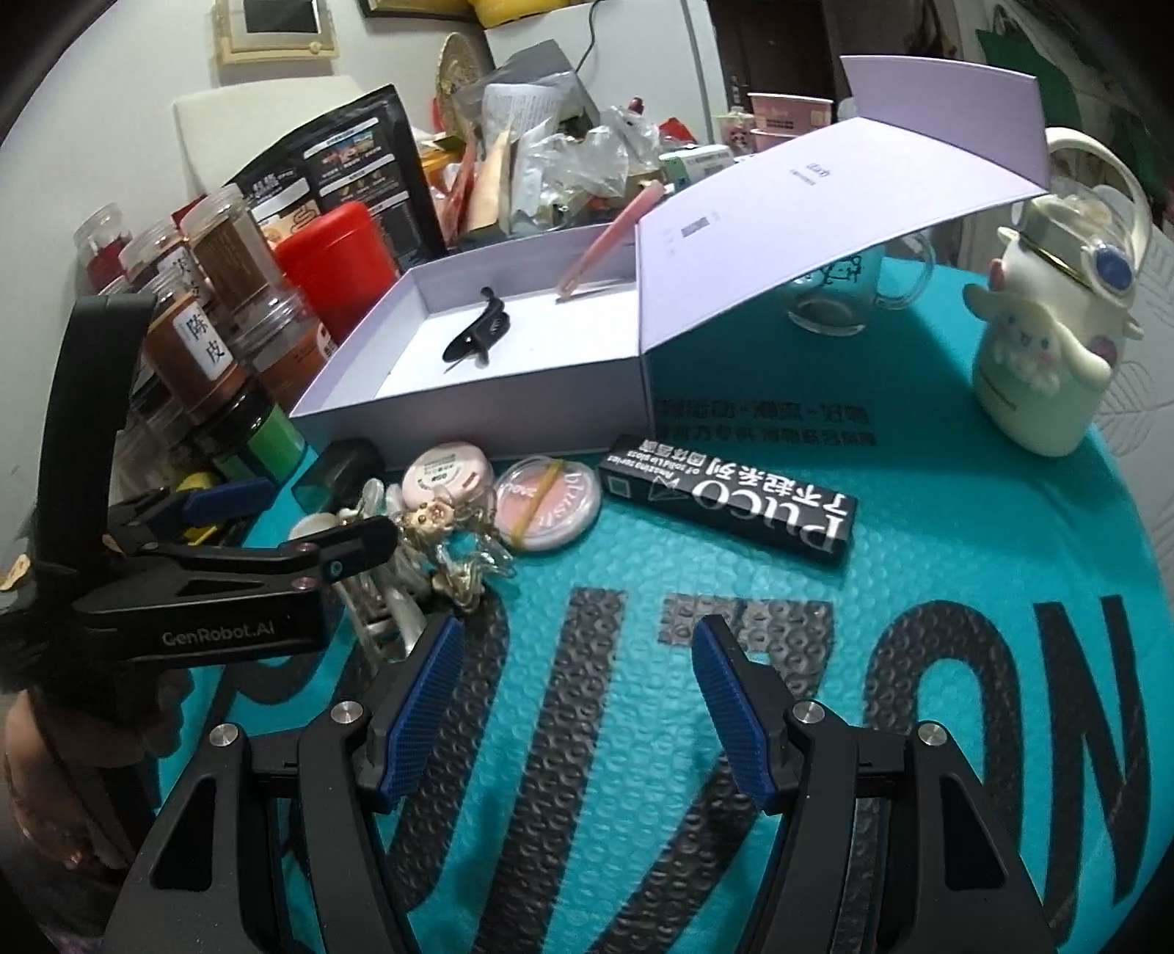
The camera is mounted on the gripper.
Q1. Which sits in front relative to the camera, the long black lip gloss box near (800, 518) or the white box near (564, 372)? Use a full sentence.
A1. Of the long black lip gloss box near (800, 518) and the white box near (564, 372), nearest the camera position is the long black lip gloss box.

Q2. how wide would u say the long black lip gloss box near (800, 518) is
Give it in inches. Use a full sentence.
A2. The long black lip gloss box near (800, 518) has a width of 1.2 inches.

